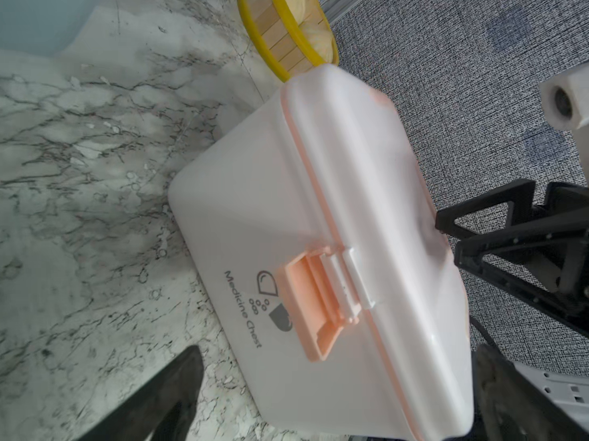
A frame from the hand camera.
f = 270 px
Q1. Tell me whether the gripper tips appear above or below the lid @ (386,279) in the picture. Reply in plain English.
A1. The gripper tips appear below the lid @ (386,279) in the picture.

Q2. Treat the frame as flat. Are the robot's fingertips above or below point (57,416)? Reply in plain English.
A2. In the frame, the robot's fingertips are above point (57,416).

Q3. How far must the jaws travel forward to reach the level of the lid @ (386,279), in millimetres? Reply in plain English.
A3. Along the tool axis, the lid @ (386,279) sits beyond the tool tip by 42 mm.

